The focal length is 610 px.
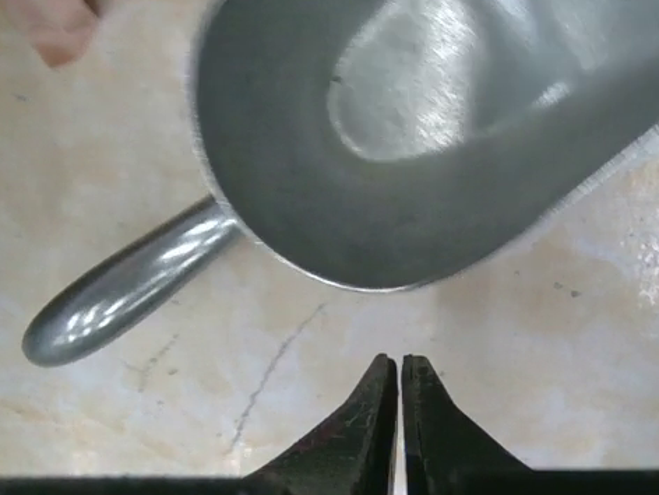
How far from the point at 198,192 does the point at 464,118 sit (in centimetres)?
8.7

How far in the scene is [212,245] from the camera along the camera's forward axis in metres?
0.18

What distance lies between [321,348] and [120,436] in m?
0.10

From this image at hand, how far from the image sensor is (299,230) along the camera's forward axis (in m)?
0.15

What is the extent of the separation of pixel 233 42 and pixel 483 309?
0.10 metres

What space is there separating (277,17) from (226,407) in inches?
5.48

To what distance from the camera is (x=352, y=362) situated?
203mm

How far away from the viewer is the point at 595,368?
176 millimetres

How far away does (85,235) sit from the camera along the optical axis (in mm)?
218

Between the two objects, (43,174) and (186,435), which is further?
(186,435)

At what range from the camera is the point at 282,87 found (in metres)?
0.15

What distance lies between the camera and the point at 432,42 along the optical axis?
155mm

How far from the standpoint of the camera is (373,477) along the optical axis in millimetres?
77

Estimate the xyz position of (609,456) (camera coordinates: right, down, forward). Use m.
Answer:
(0.092, 0.069, 0.184)

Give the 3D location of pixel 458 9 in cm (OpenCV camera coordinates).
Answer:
(3.2, -5.9, 15.0)

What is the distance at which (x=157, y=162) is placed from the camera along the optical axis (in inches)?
7.87

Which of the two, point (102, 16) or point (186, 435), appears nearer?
point (102, 16)

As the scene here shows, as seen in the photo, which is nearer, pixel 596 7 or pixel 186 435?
pixel 596 7

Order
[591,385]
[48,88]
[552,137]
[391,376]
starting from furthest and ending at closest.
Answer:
[48,88]
[591,385]
[552,137]
[391,376]

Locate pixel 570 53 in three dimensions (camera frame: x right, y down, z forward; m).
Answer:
(0.061, -0.049, 0.147)

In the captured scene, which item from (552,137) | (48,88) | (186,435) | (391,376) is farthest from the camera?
(186,435)

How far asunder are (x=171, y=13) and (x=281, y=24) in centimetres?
5.1

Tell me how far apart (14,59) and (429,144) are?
132 millimetres
